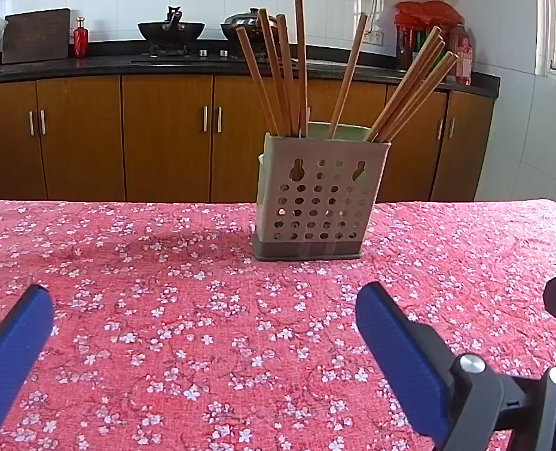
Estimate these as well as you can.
From where the picture was taken, the spot at (489, 267) is about 43.2 centimetres away.
The camera sees the red floral tablecloth at (184, 370) at a depth of 25.4 centimetres.
The actual distance between the red floral tablecloth at (184, 370) and the perforated grey utensil holder at (318, 197) is close to 21.5 centimetres.
